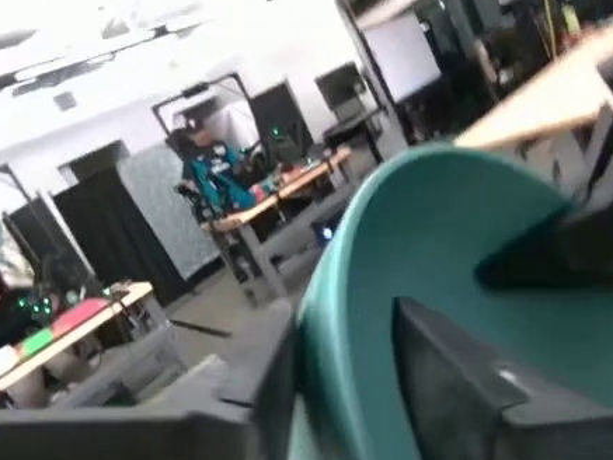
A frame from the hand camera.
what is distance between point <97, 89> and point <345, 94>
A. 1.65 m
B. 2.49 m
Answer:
B
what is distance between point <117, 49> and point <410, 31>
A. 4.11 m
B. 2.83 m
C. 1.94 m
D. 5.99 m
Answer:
B
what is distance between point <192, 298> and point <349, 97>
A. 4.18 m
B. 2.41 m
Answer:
B
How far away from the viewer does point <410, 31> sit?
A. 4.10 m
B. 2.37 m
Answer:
A
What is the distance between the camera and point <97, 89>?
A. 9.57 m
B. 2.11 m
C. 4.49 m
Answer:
C
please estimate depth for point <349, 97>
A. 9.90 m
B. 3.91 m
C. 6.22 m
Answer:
B
